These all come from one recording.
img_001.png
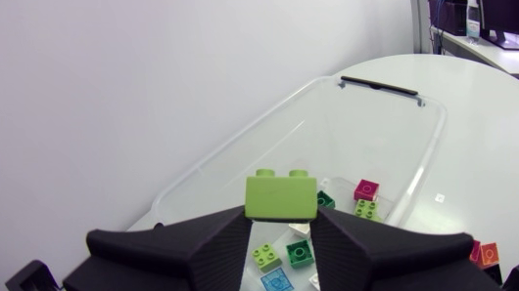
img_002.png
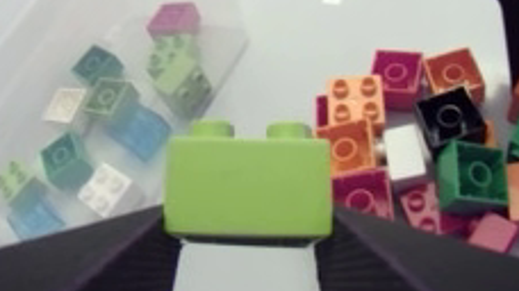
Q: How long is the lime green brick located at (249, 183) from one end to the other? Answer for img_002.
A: 0.030 metres
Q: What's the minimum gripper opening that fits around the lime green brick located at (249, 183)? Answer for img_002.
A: 0.019 metres
